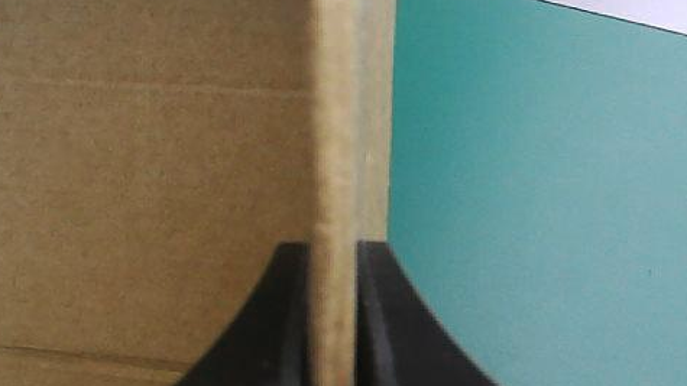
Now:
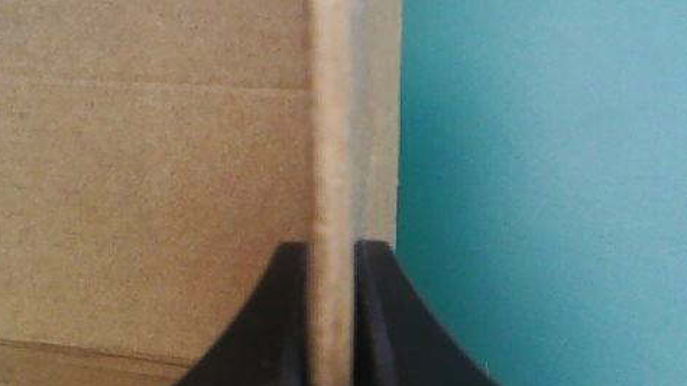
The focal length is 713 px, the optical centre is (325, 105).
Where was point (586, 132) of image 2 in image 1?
[560, 279]
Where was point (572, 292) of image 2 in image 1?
[550, 383]
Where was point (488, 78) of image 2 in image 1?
[498, 240]
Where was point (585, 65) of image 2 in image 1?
[560, 238]
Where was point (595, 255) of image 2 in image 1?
[566, 359]
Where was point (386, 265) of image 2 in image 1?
on the gripper
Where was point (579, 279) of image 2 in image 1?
[555, 374]
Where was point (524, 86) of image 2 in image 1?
[521, 247]
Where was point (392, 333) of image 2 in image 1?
on the gripper
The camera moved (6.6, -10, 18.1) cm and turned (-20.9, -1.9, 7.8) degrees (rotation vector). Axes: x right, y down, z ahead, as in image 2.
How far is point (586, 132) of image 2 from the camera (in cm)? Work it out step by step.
Match in image 1: (560, 279)
Lens distortion: small
Corrected for the turn = (560, 279) rotated by (20.9, 1.9, -7.8) degrees = (587, -19)
Disparity in y = -19 − 132 = -151 px
Pixels from centre = -19 − 105 = -124 px
Depth = (focal length × move down − pixels from centre × move ahead) ÷ disparity = (713 × (-10) − (-124) × 18.1) ÷ (-151) = (-7130 − (-2244.4)) ÷ (-151) = -4885.6 ÷ (-151) = 32.4 cm
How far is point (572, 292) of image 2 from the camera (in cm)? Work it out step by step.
Match in image 1: (550, 383)
Lens distortion: small
Corrected for the turn = (550, 383) rotated by (20.9, 1.9, -7.8) degrees = (578, 80)
Disparity in y = 80 − 292 = -212 px
Pixels from centre = 80 − 105 = -25 px
Depth = (focal length × move down − pixels from centre × move ahead) ÷ disparity = (713 × (-10) − (-25) × 18.1) ÷ (-212) = (-7130 − (-452.5)) ÷ (-212) = -6677.5 ÷ (-212) = 31.5 cm
